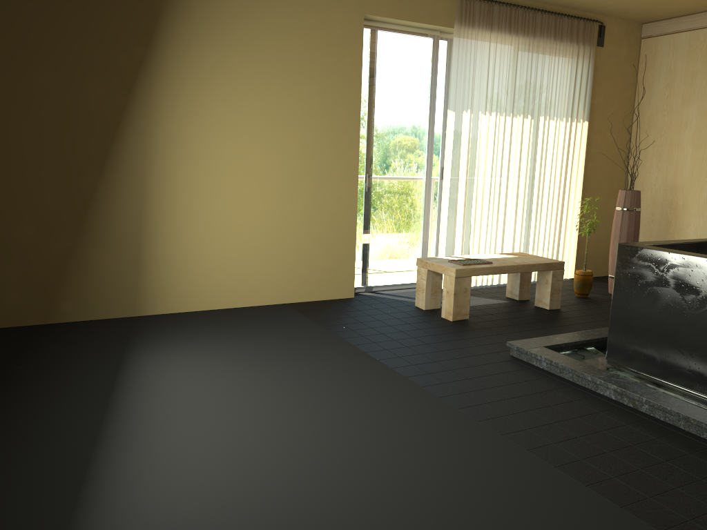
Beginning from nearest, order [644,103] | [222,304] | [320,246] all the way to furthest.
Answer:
[222,304] < [320,246] < [644,103]

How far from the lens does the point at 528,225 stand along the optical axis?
19.7ft

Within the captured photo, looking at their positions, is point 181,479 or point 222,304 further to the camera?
point 222,304

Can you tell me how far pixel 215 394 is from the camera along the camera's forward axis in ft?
9.98

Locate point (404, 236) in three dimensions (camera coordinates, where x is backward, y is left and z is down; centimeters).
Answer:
(-559, -46, -18)

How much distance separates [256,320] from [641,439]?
263cm

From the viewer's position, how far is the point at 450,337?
417cm

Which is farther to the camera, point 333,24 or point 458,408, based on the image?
point 333,24

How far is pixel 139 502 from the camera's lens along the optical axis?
6.84ft

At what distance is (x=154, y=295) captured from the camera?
14.6ft

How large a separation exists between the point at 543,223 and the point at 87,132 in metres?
4.20

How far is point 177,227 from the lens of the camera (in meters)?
4.45

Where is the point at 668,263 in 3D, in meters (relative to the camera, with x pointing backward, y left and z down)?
(-3.26, -1.68, 0.04)

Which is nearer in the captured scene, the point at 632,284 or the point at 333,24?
the point at 632,284

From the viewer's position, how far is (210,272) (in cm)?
462

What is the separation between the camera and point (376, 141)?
530cm

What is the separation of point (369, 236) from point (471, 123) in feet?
4.47

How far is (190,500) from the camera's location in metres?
2.11

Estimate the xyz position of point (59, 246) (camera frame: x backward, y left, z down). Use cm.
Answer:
(-411, 197, -6)

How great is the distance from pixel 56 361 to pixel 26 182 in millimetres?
1275

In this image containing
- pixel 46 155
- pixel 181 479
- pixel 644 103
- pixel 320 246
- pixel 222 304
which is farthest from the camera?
pixel 644 103

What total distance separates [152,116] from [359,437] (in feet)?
9.11

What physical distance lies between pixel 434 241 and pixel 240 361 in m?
2.77
